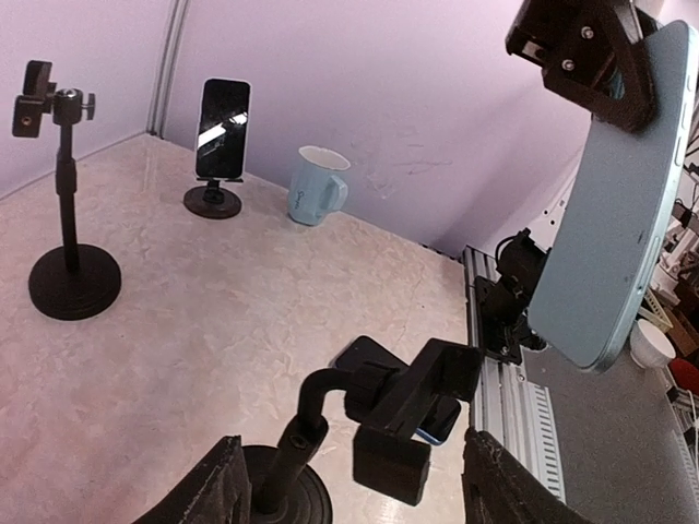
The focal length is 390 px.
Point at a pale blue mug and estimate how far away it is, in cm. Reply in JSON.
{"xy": [319, 191], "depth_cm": 57.4}
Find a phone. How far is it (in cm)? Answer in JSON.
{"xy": [222, 135], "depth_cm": 50.7}
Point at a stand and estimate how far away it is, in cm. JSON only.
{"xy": [212, 202], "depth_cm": 56.6}
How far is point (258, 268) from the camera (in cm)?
49.6
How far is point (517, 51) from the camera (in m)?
0.181
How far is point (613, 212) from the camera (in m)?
0.120
